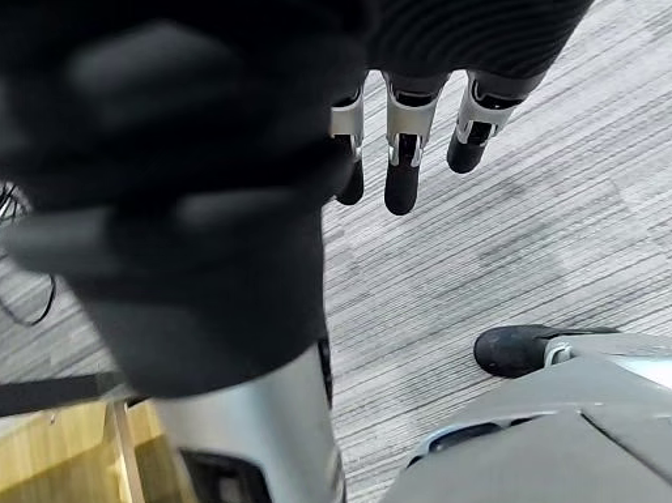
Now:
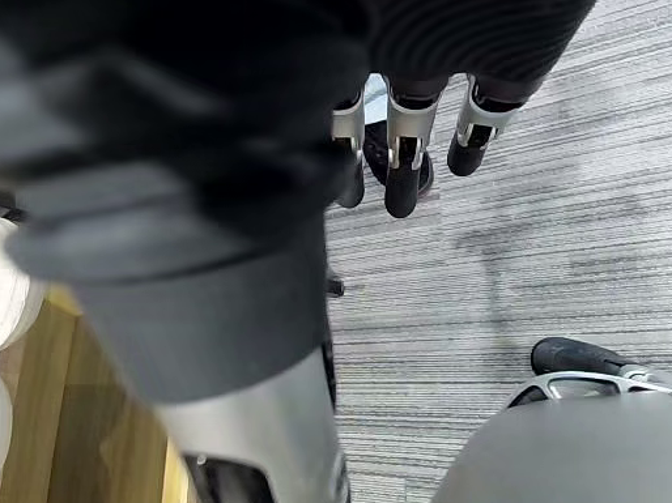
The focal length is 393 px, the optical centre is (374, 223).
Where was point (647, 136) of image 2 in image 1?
hidden
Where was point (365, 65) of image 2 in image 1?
on the gripper
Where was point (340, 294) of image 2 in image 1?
hidden
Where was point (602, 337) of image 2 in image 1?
[528, 315]
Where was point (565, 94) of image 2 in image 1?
hidden
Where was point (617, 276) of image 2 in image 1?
[521, 254]
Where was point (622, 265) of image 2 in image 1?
[522, 243]
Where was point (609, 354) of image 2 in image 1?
[538, 329]
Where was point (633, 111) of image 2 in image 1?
hidden
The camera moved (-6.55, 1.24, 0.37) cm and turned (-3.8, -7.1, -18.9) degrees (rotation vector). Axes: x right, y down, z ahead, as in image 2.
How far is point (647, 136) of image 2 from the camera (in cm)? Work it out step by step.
Match in image 1: hidden, so can't triangulate
Estimated depth ≈ 51.1 cm
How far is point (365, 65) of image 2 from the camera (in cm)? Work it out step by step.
Match in image 1: it moves with the camera, so can't triangulate
Estimated depth ≈ 5.9 cm
